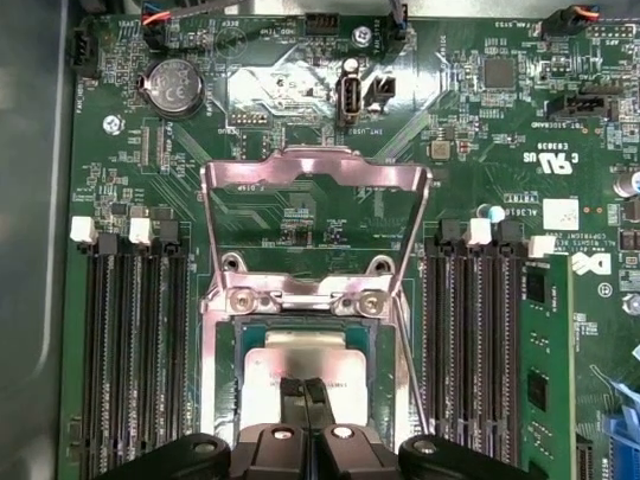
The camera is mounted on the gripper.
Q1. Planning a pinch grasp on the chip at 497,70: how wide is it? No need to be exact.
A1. 0.01 metres

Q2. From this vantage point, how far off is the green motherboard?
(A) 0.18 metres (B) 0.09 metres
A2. (A)

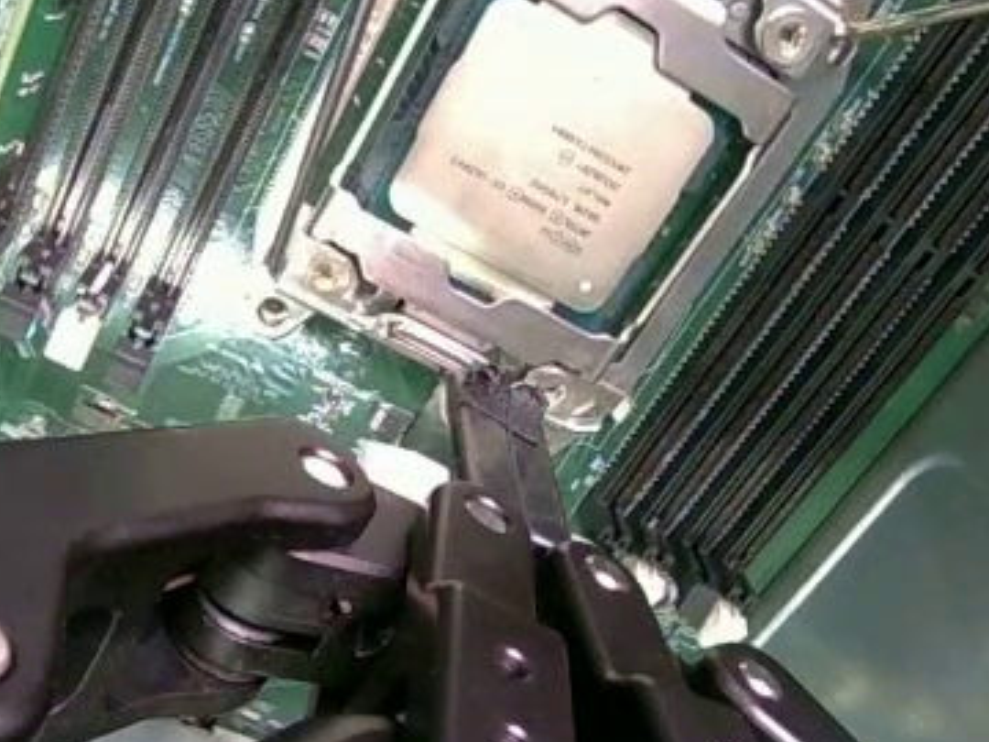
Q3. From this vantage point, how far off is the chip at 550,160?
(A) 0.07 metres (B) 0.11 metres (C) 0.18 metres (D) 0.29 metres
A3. (C)

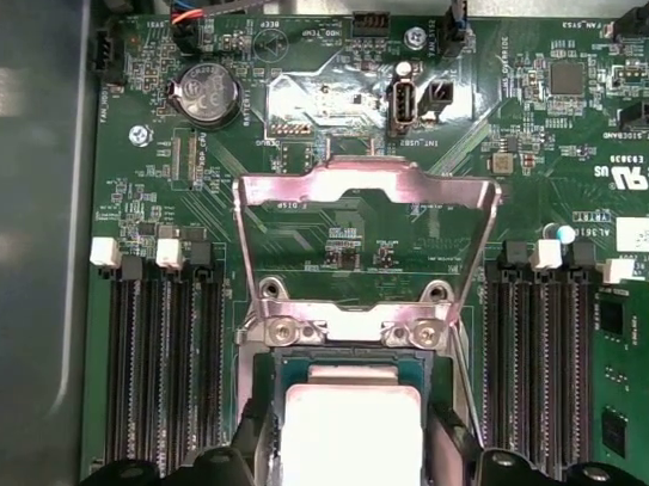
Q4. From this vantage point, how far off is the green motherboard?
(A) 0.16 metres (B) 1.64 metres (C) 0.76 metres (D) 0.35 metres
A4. (A)

